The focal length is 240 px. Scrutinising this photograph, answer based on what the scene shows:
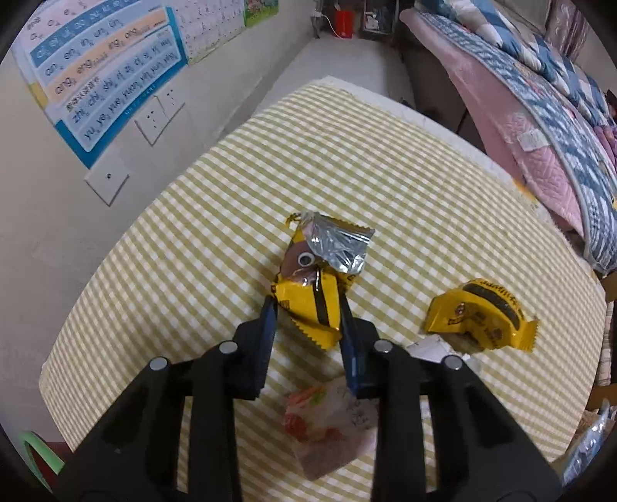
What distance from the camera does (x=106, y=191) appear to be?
35.0 cm

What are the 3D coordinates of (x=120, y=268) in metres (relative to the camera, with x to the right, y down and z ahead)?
(-0.150, 0.020, 0.148)

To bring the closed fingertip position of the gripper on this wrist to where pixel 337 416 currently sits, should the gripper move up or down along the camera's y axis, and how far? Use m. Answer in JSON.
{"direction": "down", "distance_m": 0.042}

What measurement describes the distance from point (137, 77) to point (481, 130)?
0.729 metres

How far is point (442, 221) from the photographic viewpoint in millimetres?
162

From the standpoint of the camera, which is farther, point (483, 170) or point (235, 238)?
point (483, 170)

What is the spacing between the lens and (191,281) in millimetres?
145

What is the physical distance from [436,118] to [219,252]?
89.3 cm

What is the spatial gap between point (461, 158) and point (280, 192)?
0.183 m

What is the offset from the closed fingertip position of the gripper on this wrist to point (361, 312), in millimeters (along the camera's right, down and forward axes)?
(33, 7, 6)

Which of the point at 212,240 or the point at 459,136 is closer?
the point at 212,240

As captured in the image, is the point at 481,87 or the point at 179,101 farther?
the point at 179,101

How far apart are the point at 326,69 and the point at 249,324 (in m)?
1.491

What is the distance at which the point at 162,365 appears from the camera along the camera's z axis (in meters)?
0.063

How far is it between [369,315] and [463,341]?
7.2cm

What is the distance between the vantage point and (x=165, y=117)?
459mm

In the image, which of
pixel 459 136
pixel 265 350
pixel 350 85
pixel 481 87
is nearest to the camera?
pixel 265 350

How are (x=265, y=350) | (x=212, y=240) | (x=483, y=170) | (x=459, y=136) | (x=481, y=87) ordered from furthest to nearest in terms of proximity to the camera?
(x=459, y=136) > (x=481, y=87) > (x=483, y=170) > (x=212, y=240) > (x=265, y=350)

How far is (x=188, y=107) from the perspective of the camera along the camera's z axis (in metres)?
0.529

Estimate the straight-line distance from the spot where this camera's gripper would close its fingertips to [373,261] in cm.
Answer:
5.3

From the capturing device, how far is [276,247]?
0.154 meters

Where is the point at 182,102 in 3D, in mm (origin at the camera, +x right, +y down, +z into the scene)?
(-337, -381, 496)

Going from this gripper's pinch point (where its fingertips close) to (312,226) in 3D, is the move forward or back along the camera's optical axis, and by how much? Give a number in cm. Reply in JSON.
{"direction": "back", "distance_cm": 2.2}

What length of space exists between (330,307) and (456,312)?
0.259 ft

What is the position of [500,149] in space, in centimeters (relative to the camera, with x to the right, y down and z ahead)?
(32.9, -15.8, 27.7)

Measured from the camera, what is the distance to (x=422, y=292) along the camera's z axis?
0.459 feet

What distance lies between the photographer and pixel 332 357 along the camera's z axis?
0.125m
